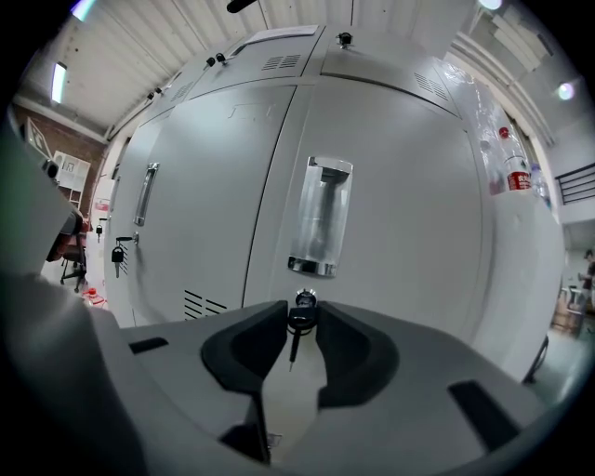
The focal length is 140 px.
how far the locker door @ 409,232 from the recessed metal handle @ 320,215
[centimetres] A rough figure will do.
About 9 centimetres.
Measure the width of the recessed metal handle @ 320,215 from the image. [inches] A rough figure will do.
roughly 2 inches
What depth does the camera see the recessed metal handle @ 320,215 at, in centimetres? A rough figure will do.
Roughly 13 centimetres.
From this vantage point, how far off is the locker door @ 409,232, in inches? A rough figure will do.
About 5 inches from the camera.
